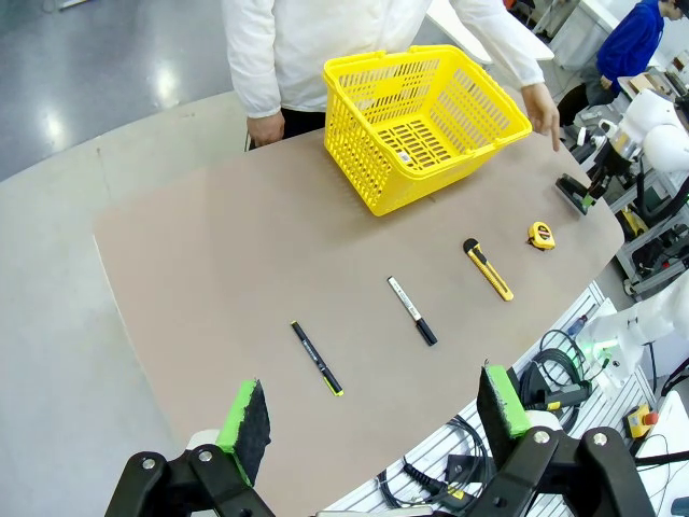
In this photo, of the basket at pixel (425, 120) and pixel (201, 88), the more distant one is pixel (201, 88).
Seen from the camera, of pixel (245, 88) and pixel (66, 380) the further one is pixel (66, 380).
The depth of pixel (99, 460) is 109 centimetres.
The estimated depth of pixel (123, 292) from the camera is 54 centimetres.
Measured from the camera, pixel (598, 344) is 88 centimetres away.
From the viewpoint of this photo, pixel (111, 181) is 156 centimetres away.
